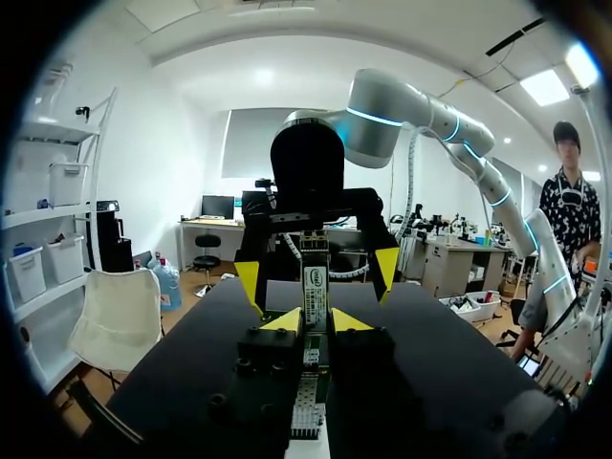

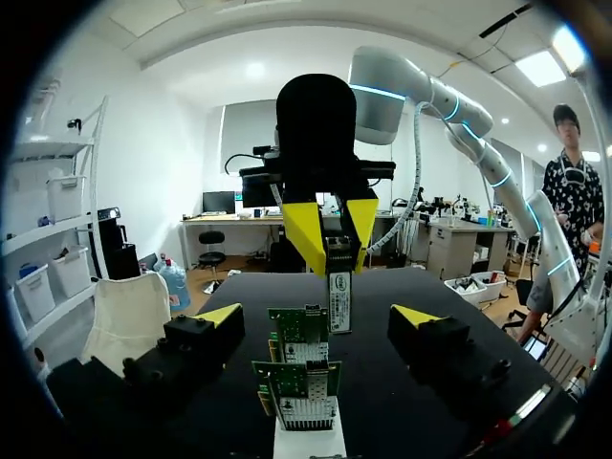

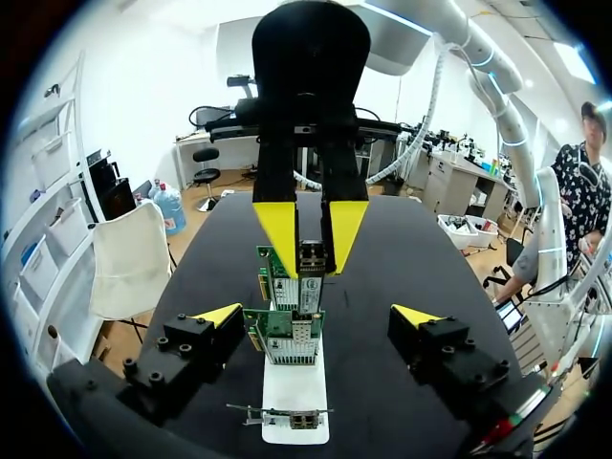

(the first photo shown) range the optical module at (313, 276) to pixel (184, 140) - 3.0m
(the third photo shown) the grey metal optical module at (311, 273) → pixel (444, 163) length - 2.0m
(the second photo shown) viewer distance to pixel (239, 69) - 1.7m
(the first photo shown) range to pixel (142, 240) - 1.6m
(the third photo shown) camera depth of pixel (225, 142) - 2.7m
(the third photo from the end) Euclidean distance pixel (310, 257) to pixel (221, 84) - 3.0m
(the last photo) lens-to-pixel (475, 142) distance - 2.0m
